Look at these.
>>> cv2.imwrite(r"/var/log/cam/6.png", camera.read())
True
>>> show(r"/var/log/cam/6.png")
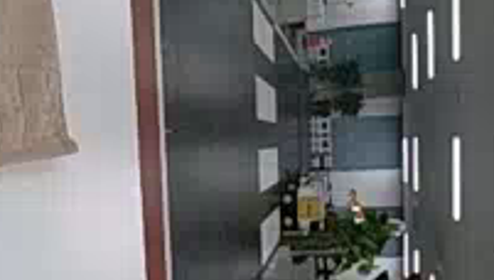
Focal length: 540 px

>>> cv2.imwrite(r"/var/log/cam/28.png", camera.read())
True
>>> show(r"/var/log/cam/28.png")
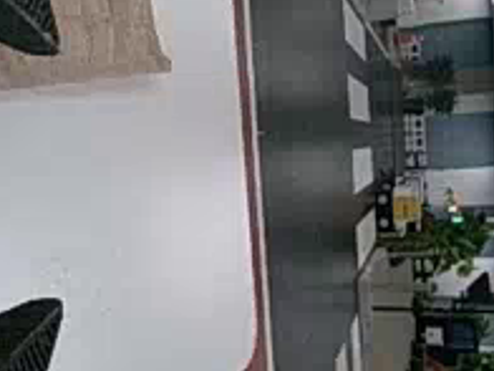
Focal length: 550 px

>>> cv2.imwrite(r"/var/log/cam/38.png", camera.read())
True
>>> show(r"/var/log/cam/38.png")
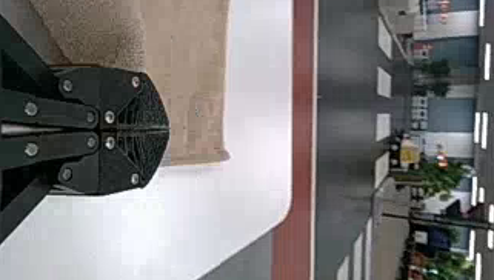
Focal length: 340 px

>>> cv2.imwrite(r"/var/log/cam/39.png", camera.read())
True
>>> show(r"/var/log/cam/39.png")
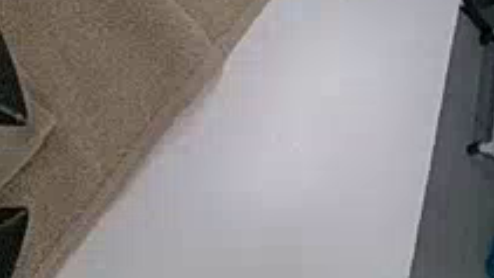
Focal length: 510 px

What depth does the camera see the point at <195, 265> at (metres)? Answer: Around 0.26 metres.
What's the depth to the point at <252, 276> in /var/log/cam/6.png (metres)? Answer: Around 6.03 metres.
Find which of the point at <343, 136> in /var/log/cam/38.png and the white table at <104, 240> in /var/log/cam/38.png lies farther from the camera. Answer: The point at <343, 136> in /var/log/cam/38.png.
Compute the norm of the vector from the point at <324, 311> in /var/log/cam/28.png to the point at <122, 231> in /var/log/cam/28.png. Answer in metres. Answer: Around 4.56 metres.
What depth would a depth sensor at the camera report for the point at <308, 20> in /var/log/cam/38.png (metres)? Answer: Around 2.90 metres.
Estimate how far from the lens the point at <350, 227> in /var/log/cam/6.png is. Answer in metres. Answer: Around 9.14 metres.
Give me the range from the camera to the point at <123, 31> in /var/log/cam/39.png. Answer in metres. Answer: Around 0.25 metres.
